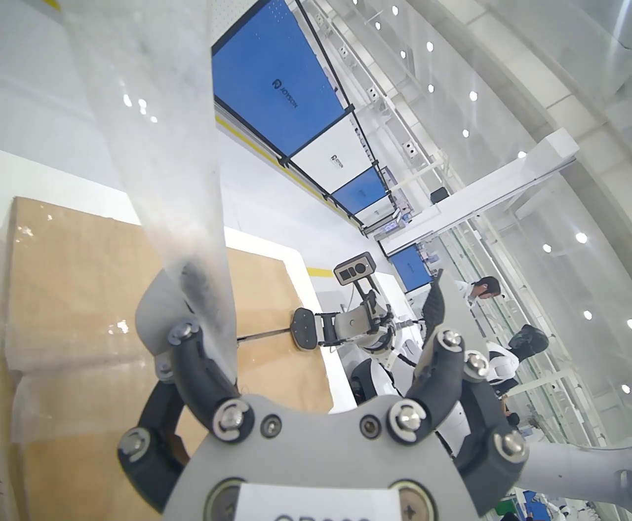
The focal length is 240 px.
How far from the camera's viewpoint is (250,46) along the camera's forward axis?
176.2 cm

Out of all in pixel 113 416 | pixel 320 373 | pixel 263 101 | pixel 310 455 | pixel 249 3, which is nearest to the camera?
pixel 310 455

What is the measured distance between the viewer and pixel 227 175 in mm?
1854

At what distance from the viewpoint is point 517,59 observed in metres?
3.79

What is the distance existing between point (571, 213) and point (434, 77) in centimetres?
442.4

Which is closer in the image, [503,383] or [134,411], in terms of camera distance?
[134,411]

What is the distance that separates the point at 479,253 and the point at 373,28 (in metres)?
6.70

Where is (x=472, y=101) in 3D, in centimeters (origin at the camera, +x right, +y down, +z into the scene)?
(338.2, -360.3, 510.0)

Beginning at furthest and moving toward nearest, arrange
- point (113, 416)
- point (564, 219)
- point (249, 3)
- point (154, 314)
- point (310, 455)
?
point (564, 219) → point (249, 3) → point (113, 416) → point (154, 314) → point (310, 455)

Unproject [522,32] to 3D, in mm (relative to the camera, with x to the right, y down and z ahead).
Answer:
(3539, -4065, 3604)

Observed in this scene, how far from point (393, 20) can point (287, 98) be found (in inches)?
224.95

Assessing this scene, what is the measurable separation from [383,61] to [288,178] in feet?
18.19

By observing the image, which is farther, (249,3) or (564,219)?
(564,219)

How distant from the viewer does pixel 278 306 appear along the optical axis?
0.996ft

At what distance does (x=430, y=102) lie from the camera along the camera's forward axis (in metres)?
5.89

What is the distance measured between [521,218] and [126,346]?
301.34 inches

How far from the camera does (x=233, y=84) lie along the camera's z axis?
77.96 inches

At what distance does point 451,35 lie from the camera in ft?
15.16

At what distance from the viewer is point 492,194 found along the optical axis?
4481 mm

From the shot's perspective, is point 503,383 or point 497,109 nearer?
point 503,383

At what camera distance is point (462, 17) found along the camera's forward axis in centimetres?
416.2

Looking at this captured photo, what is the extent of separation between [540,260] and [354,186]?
5119 mm

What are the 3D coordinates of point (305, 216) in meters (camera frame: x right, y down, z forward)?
(-0.205, -0.551, 2.943)
